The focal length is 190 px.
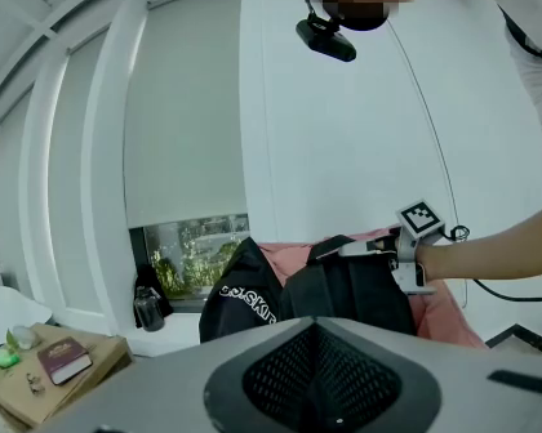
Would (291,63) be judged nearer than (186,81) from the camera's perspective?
Yes

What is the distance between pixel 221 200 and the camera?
3.296ft

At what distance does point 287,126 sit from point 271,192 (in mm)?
258

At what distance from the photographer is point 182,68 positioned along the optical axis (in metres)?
0.953

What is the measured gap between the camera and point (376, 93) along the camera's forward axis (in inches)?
25.63

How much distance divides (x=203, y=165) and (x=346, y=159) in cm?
70.3

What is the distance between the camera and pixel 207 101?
953mm

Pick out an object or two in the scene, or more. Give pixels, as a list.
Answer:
- backpack [340, 290]

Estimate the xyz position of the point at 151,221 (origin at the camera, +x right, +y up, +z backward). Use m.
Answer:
(-0.684, -0.024, -1.072)

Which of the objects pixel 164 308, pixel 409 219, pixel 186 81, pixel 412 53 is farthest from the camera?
pixel 164 308

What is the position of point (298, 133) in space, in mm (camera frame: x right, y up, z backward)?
(97, 315, -699)

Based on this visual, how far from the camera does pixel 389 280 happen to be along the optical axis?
29.3 centimetres

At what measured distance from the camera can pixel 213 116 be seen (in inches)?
37.72

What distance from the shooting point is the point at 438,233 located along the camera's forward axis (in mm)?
245

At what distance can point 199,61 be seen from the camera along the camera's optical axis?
3.072ft

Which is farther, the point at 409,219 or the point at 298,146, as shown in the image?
the point at 298,146

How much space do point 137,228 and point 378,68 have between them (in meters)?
1.555

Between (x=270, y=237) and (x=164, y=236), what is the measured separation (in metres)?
0.836
